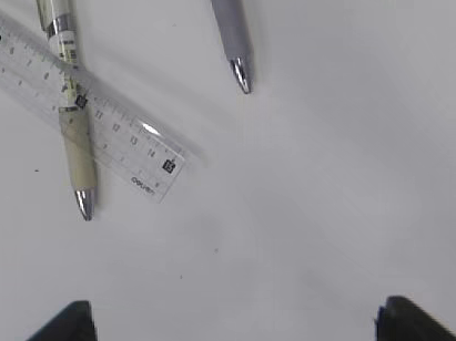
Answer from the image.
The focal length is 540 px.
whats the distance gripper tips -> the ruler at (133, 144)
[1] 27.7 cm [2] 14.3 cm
[2]

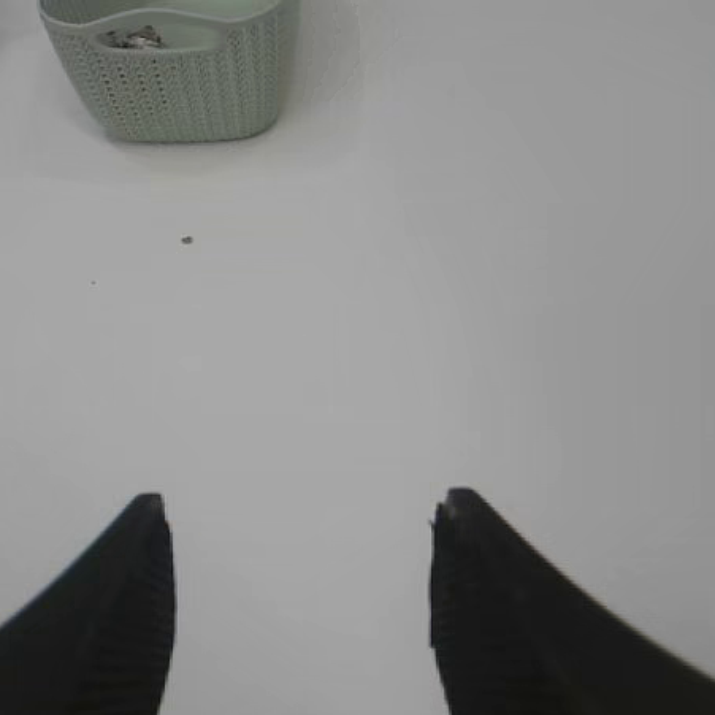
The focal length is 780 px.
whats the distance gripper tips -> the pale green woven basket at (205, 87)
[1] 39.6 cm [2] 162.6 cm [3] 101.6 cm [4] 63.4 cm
[1]

